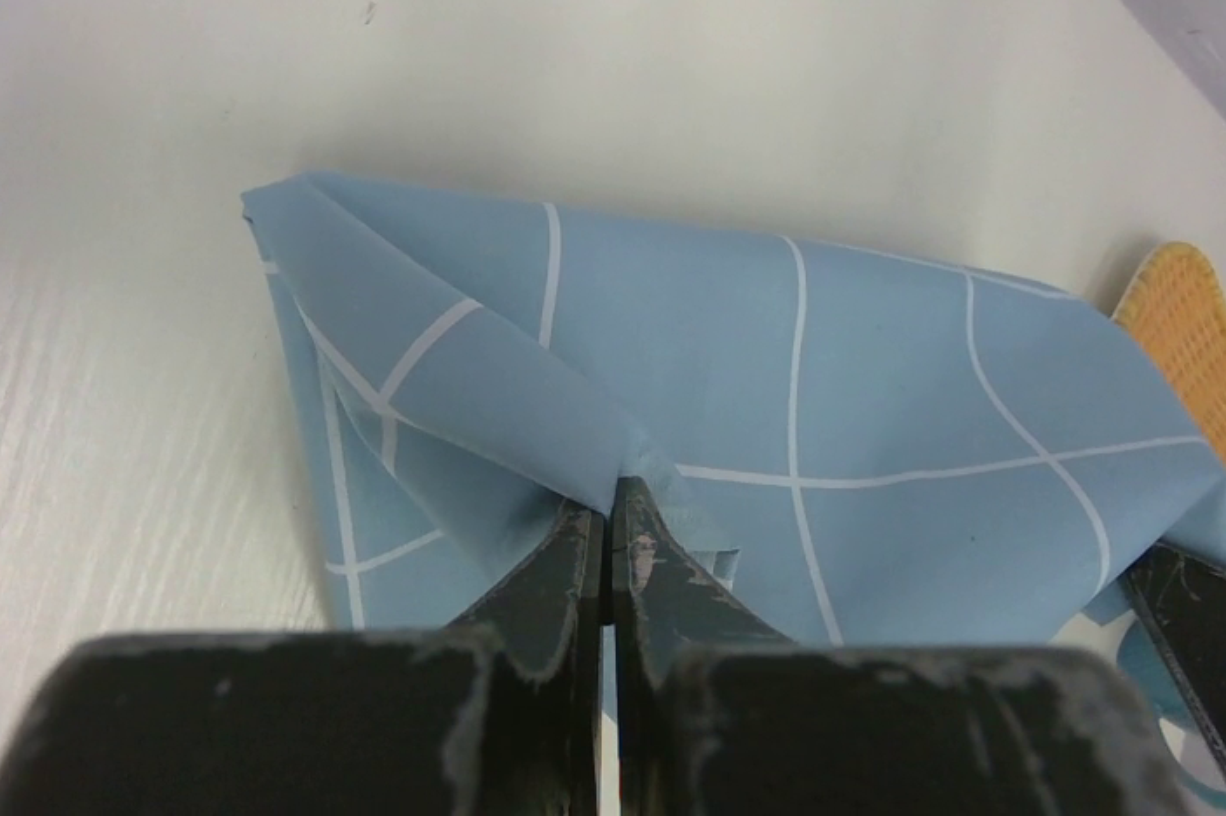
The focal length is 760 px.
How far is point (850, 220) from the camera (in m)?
0.332
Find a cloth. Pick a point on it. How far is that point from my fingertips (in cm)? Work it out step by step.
Where the fingertips would meet: pixel (611, 494), depth ≈ 14.9 cm
Cloth: pixel (904, 433), depth ≈ 24.0 cm
Forward = object depth - fingertip depth = 24.0 - 14.9 = 9.1 cm
Right of the fingertips ≈ 9.2 cm
Down from the fingertips ≈ -0.8 cm
Distance = √(forward² + right² + down²) = √(9.1² + 9.2² + (-0.8)²) = 13.0 cm
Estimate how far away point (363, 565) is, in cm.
22.5
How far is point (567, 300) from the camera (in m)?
0.200
